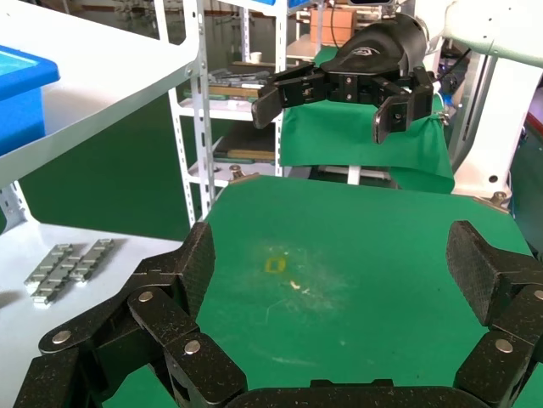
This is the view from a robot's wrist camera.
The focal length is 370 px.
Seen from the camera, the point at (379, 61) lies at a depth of 0.326 metres.
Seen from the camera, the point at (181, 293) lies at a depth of 0.124 metres.
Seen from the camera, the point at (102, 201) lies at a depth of 2.050 metres.
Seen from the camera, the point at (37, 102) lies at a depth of 0.315 metres.
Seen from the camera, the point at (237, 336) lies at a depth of 0.473 metres.
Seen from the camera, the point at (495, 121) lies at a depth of 1.480 metres.
